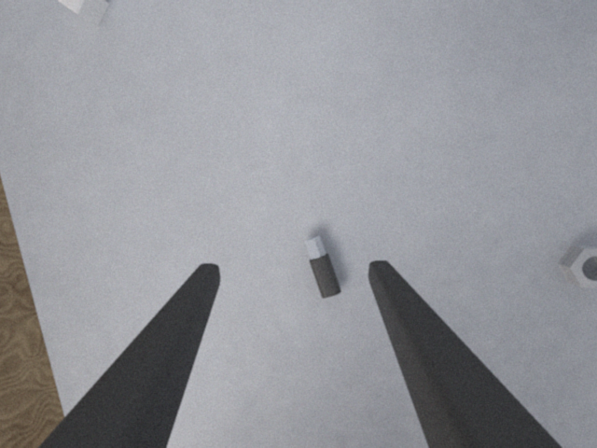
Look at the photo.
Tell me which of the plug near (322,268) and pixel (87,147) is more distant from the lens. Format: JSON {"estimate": "pixel (87,147)"}
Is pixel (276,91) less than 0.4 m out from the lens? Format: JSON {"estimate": true}
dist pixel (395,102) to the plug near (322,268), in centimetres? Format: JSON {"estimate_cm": 13.4}
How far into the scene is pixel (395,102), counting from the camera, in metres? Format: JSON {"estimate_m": 0.223}
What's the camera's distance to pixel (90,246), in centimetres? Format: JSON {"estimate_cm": 28.0}
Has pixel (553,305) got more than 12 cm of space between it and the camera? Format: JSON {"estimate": true}
